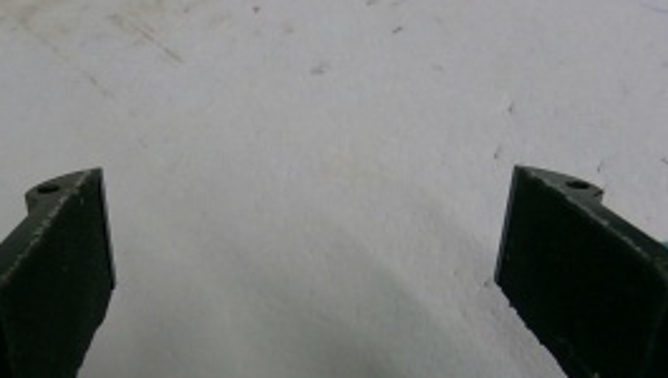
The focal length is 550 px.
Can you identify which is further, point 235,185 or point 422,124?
point 422,124

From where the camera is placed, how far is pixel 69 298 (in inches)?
3.17

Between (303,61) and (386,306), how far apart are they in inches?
3.00

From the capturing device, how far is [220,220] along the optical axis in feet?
0.411

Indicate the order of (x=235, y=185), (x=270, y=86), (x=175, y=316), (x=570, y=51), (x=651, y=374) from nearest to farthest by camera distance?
(x=651, y=374), (x=175, y=316), (x=235, y=185), (x=270, y=86), (x=570, y=51)

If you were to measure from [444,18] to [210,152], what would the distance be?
0.091 m

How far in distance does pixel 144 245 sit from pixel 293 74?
66mm

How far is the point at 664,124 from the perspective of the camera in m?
0.172

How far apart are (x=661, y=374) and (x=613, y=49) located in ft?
0.449

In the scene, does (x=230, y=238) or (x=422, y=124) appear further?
(x=422, y=124)

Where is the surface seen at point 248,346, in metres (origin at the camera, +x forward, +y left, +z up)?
(0.110, 0.018, -0.033)

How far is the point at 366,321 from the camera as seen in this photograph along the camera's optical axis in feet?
0.387

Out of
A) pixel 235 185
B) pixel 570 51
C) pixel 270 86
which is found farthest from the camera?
pixel 570 51

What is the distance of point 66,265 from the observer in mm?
81

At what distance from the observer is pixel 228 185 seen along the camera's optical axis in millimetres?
131

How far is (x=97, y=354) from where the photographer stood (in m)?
0.103

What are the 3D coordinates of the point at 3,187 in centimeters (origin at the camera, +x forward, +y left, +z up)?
(12.0, 7.8, 0.1)

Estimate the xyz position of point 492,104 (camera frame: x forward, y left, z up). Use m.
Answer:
(0.165, -0.044, 0.024)

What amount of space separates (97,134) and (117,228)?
29 mm

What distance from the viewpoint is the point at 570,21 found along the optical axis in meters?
0.194

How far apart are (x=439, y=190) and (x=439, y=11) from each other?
0.070 metres

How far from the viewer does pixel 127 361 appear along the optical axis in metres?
0.103
